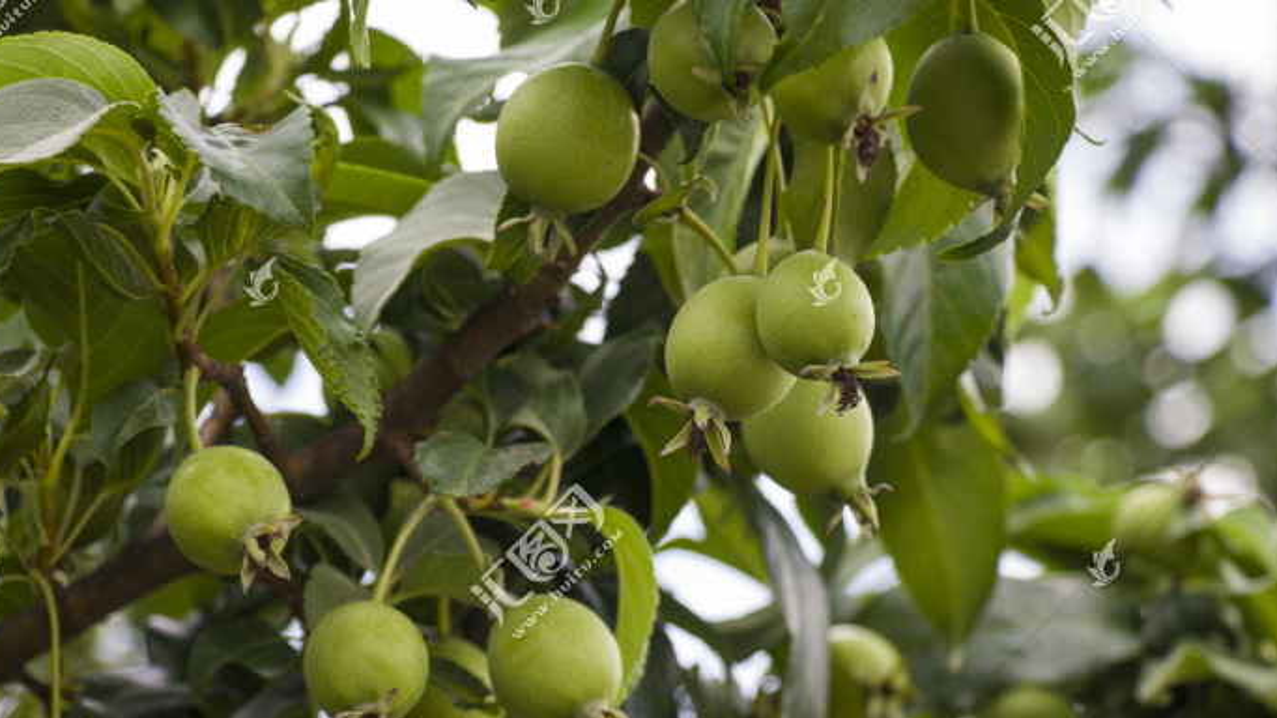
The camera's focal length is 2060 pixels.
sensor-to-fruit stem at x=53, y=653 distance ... 413mm
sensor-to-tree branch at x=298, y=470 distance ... 418mm
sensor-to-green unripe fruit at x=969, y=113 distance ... 347mm
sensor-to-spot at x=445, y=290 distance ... 432mm
